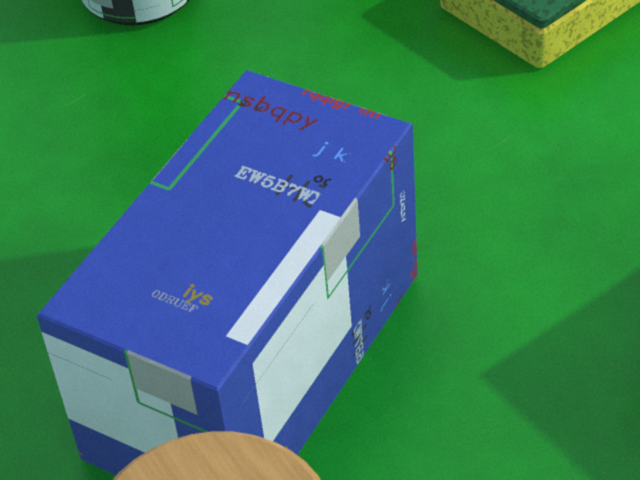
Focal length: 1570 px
Query: I'm wondering how far the spot at pixel (141, 287) is from the spot at pixel (227, 348). Report lengths in centimetres.
Result: Approx. 3.8 centimeters
Query: Along the viewing direction, how far away is the spot at pixel (25, 7)? Report lengths in centimetres.
Result: Approx. 71.1 centimeters
Query: Would you say the box at (239, 277) sits under 72 centimeters away from the camera? True or false?
Result: True
Query: I need to know which of the spot at pixel (459, 68) and the spot at pixel (141, 287) is farther from the camera.
Result: The spot at pixel (459, 68)
Query: distance from camera to the spot at pixel (227, 348)? Report lengths in centimetres.
Result: Approx. 46.7 centimeters
Query: Camera-to-spot at pixel (403, 234) range? Report lengths in centimetres.
Result: Approx. 55.7 centimeters
Query: Check: the spot at pixel (378, 20) nearer than 100 centimeters to camera? True or false?
Result: True
